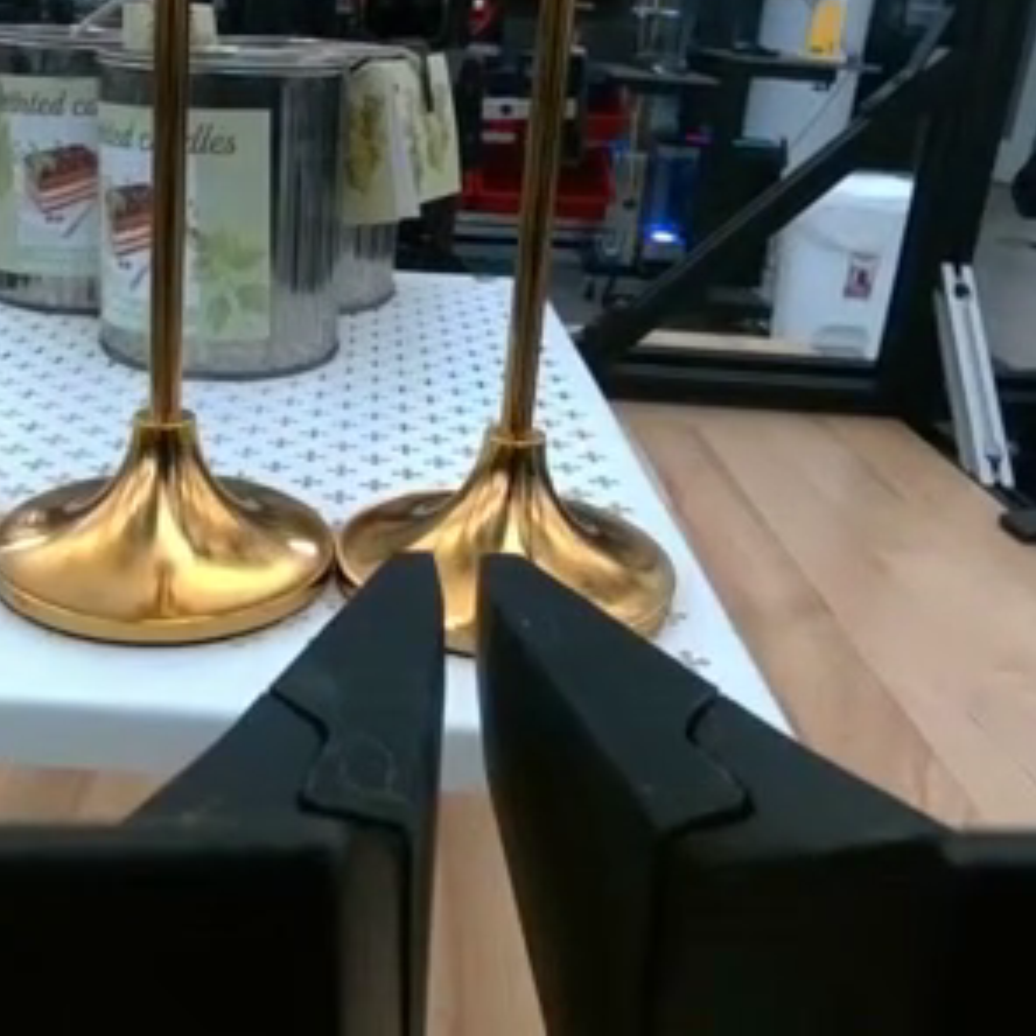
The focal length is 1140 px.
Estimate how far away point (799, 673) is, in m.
0.458
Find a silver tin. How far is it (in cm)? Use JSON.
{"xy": [36, 57], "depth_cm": 36.4}
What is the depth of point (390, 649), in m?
0.082
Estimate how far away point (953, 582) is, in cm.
54.4
